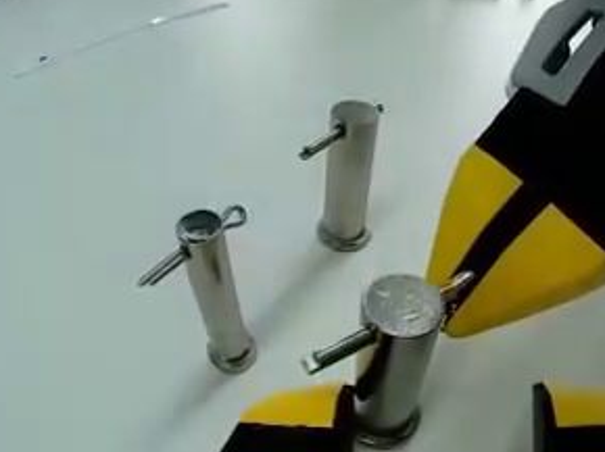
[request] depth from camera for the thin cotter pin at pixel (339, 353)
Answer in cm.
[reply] Roughly 9.6 cm from the viewpoint.
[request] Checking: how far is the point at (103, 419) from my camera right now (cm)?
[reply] Roughly 13.8 cm from the viewpoint.
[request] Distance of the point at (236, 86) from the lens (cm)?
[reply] It's 33.1 cm away.
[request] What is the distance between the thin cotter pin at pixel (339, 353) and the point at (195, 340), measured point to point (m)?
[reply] Roughly 0.087 m.
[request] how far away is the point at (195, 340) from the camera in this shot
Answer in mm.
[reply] Maybe 165 mm.
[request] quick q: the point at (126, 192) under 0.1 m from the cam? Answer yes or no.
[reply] no
